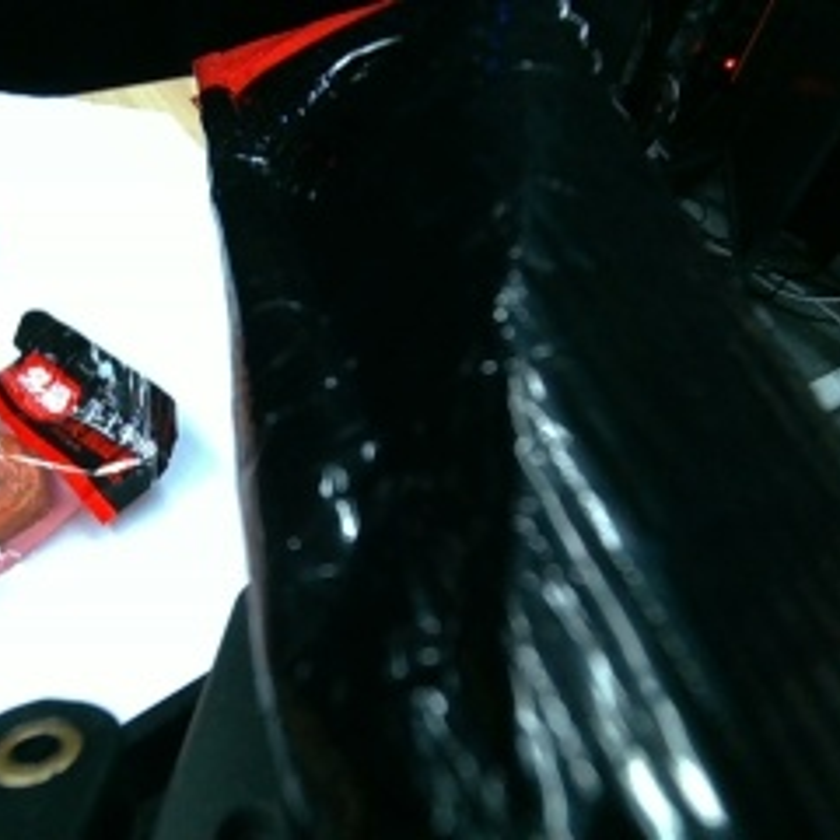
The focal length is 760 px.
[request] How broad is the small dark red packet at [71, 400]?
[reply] 57 millimeters
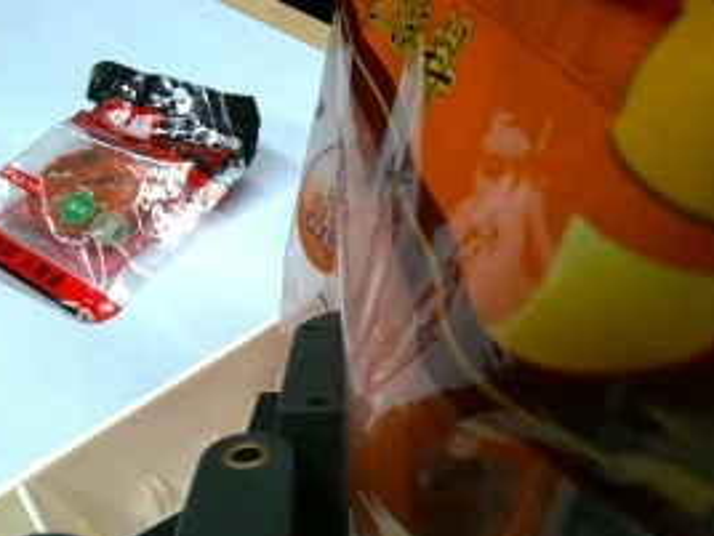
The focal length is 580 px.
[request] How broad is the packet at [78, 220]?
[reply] 92 millimeters
